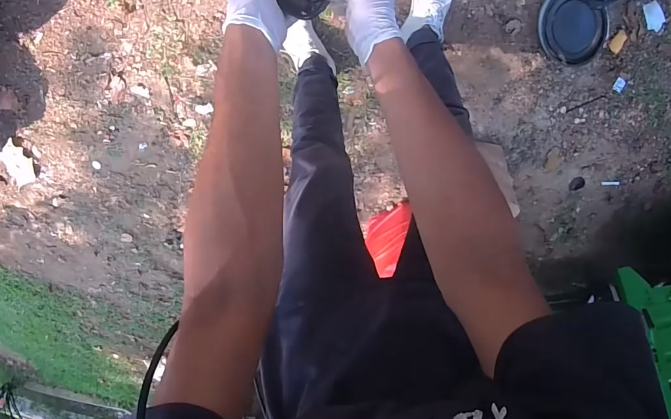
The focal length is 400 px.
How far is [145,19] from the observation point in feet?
3.323

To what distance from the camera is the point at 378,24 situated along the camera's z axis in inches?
15.61

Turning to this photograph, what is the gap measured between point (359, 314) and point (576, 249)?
1834mm

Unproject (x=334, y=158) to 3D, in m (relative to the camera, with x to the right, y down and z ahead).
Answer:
(0.000, -0.097, 0.757)

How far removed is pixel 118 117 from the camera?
130.6 cm

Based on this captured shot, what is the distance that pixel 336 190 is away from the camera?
27.60 inches

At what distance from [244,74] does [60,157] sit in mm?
1569

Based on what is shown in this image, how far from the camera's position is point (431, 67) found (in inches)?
33.93

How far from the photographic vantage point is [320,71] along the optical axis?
1003mm

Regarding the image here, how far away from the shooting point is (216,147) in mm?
337

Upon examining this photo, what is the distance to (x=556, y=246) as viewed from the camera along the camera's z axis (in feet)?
5.939

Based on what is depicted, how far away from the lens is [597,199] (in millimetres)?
1581

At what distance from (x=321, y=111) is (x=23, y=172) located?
1576mm

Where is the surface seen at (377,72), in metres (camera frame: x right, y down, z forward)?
(0.050, -0.145, 0.411)

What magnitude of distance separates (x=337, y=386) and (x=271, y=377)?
103 mm

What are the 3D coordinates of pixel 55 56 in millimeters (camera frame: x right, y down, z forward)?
(-952, -564, 1072)
